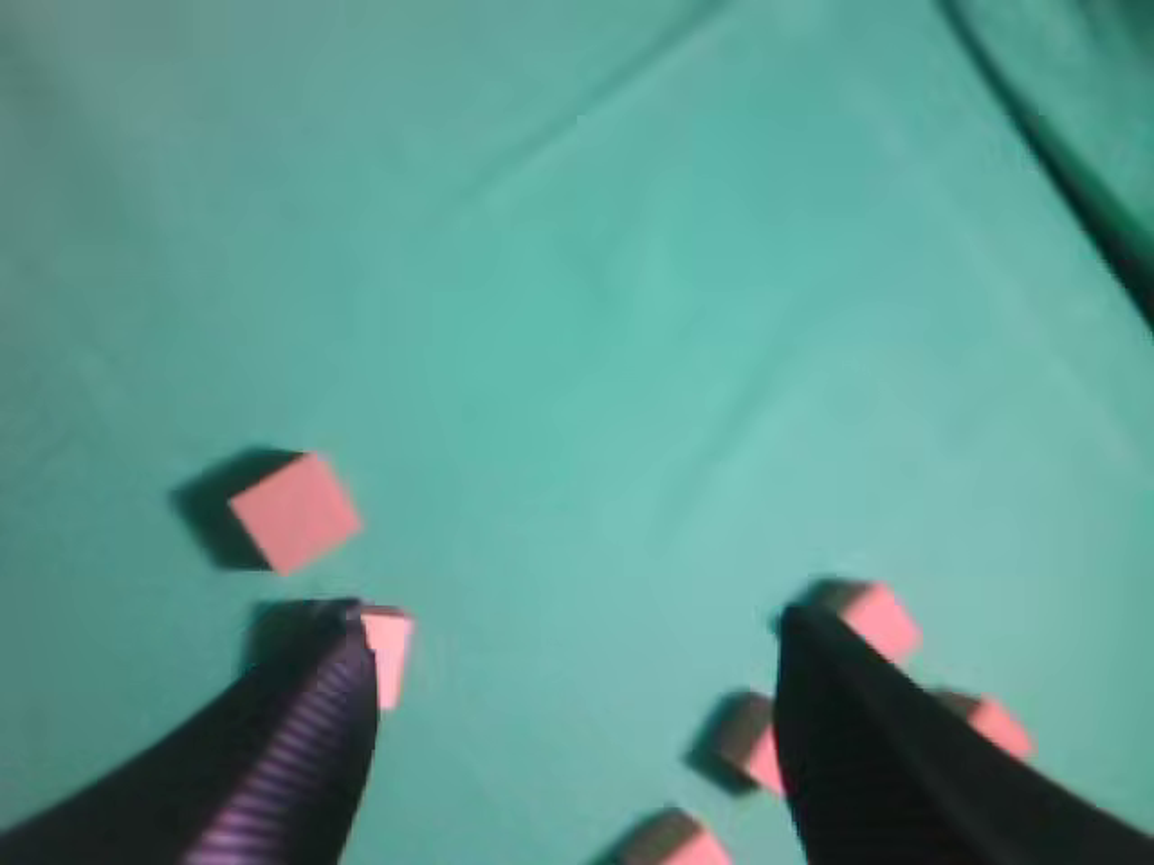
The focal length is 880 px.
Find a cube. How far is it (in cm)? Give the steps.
Position in the image: (298, 514)
Endpoints: (272, 475), (322, 554)
Size in pixels = sqrt((322 - 272)^2 + (554 - 475)^2) = 93 px
Actual size ≈ 3.0 cm
Depth = focal length * actual size / size in pixels = 880 * 3.0 / 93 = 28.4 cm
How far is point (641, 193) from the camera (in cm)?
36.0
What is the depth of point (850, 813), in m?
0.093
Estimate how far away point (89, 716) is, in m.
0.287
